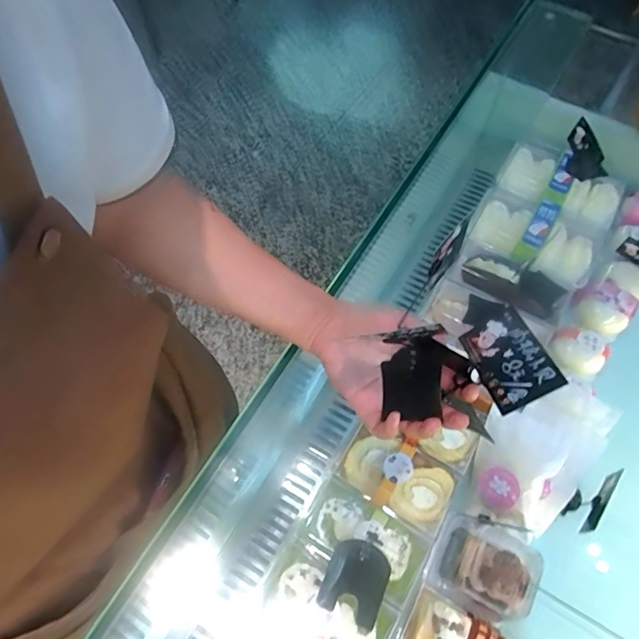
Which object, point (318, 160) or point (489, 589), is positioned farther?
point (318, 160)

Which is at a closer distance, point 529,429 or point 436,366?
point 436,366

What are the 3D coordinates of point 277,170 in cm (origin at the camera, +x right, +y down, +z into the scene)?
(-15.9, -56.3, 182.7)

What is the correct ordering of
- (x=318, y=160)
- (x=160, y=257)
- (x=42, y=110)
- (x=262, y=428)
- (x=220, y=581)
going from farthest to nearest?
(x=318, y=160) > (x=262, y=428) > (x=220, y=581) > (x=160, y=257) > (x=42, y=110)

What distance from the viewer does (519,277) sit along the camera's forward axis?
75.5cm

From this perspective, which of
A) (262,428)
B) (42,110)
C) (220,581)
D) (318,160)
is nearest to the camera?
(42,110)

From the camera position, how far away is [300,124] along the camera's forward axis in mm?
1940

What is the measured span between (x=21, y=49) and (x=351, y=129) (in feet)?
6.169

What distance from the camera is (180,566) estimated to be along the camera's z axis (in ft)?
1.989

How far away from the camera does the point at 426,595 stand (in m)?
0.582

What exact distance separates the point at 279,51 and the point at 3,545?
2373mm

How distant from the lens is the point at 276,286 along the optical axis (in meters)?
0.430

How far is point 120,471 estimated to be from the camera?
0.338 m

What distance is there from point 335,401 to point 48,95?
1.822 ft

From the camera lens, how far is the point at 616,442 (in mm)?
1221

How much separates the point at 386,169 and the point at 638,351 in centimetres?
108.6

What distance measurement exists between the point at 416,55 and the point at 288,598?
227.4 cm

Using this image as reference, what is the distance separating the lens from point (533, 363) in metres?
0.377

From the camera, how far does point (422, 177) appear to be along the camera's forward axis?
95.5cm

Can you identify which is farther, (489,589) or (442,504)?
(442,504)

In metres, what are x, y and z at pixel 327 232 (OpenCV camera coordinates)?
(0.027, -0.301, 1.670)

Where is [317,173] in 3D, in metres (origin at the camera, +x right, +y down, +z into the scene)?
(-0.008, -0.550, 1.819)

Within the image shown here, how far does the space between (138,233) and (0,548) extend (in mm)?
238
